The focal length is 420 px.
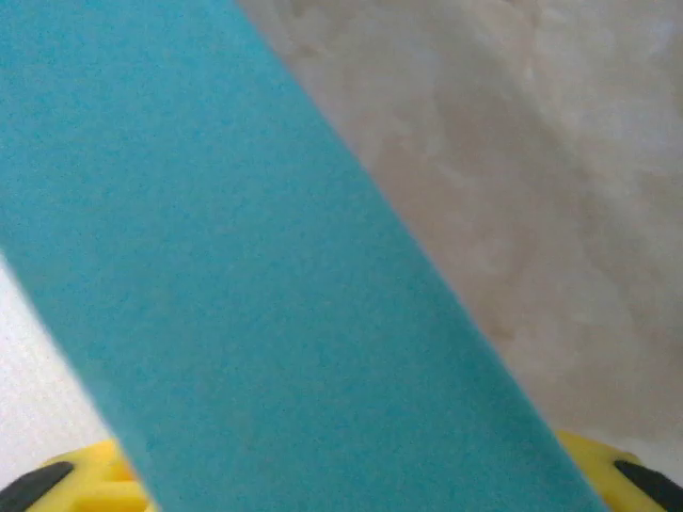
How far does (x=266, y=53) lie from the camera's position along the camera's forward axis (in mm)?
169

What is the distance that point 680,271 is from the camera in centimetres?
16.3

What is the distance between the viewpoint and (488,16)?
171 mm

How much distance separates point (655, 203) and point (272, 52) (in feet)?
0.54

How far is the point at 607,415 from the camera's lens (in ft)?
0.52

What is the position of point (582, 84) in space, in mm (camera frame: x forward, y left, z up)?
(169, -98, 72)

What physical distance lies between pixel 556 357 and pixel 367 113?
120 mm

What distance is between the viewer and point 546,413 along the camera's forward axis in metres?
0.16

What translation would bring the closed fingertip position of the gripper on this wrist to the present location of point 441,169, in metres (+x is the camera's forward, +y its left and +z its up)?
(0.072, -0.039, 0.071)

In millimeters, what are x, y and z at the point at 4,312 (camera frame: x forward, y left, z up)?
(157, 128, -20)

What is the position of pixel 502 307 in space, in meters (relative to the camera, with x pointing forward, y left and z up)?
(0.161, -0.062, -0.018)

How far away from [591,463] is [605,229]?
5.05 inches

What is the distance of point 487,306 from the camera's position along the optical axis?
0.16m

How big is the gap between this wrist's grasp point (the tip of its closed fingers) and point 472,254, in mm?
93

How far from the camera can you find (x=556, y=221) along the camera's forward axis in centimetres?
16.4

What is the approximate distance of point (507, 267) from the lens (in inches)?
6.39

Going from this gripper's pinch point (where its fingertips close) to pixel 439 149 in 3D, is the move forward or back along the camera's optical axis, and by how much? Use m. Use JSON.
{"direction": "forward", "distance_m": 0.073}

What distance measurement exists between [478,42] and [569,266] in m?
0.10

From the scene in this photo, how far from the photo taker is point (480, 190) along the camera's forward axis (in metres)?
0.17

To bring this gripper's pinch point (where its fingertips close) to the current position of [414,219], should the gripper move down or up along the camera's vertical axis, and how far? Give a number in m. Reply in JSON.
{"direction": "up", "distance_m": 0.051}

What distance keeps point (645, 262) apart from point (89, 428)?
0.22m

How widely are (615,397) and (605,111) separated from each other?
11.3 cm
